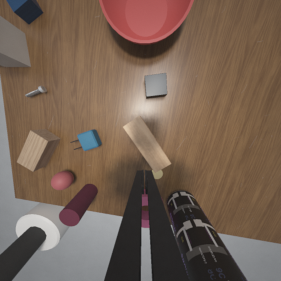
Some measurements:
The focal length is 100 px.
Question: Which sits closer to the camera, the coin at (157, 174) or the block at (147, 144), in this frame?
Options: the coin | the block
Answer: the block

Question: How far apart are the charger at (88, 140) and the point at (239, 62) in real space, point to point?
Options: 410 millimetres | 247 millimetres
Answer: 247 millimetres

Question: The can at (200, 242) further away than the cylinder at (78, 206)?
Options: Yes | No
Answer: No

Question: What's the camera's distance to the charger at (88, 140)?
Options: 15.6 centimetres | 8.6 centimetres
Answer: 15.6 centimetres

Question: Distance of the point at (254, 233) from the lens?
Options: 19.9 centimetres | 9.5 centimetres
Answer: 19.9 centimetres

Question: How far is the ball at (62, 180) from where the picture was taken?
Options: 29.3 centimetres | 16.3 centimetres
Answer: 16.3 centimetres

